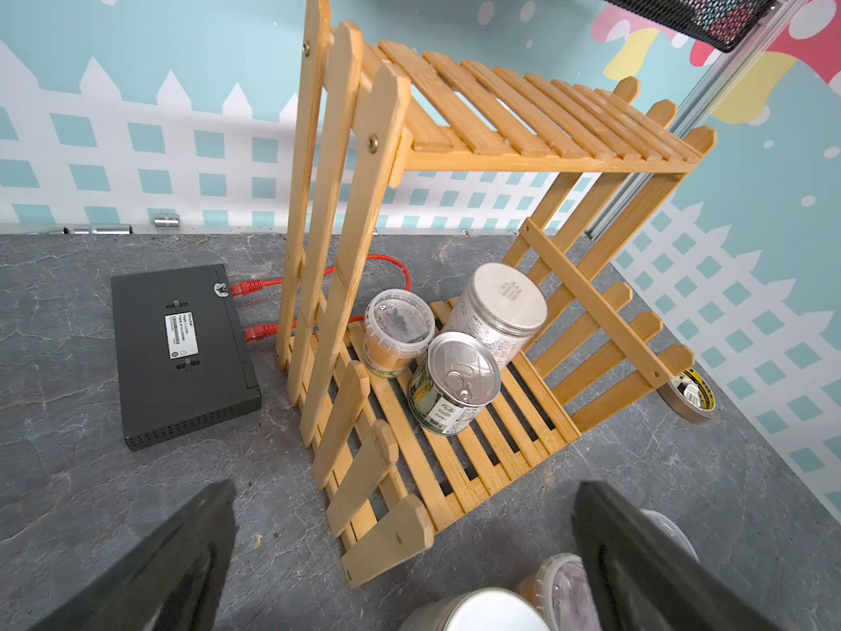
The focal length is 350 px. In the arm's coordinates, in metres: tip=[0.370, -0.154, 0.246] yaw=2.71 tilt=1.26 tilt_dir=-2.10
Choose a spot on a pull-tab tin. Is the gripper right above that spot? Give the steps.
Pull-tab tin: pixel (455, 381)
Going straight down, the gripper lands at: (309, 609)
Gap right in the picture ~ 0.096 m
Gap up in the picture ~ 0.148 m
Picture right, in the arm's axes = (cos(yaw), sin(yaw)) = (cos(2.71), sin(2.71)) = (-0.908, 0.418)
Picture up, in the arm's axes = (-sin(yaw), cos(yaw)) = (-0.418, -0.908)
Move = gap right * picture right + gap up * picture up = 0.096 * (-0.908, 0.418) + 0.148 * (-0.418, -0.908) = (-0.149, -0.094) m
Goal = tip + move = (0.370, -0.154) + (-0.149, -0.094) = (0.221, -0.248) m
Distance to move = sqrt((-0.149)**2 + (-0.094)**2) = 0.176 m
Lined up (within 0.02 m)? 0.176 >= 0.02, so no
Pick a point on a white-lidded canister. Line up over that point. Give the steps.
White-lidded canister: pixel (497, 310)
Going straight down, the gripper lands at: (309, 609)
Gap right in the picture ~ 0.130 m
Gap up in the picture ~ 0.204 m
Picture right, in the arm's axes = (cos(yaw), sin(yaw)) = (cos(2.71), sin(2.71)) = (-0.908, 0.418)
Picture up, in the arm's axes = (-sin(yaw), cos(yaw)) = (-0.418, -0.908)
Move = gap right * picture right + gap up * picture up = 0.130 * (-0.908, 0.418) + 0.204 * (-0.418, -0.908) = (-0.203, -0.131) m
Goal = tip + move = (0.370, -0.154) + (-0.203, -0.131) = (0.167, -0.285) m
Distance to move = sqrt((-0.203)**2 + (-0.131)**2) = 0.242 m
Already lined up (within 0.02 m)? 0.242 >= 0.02, so no
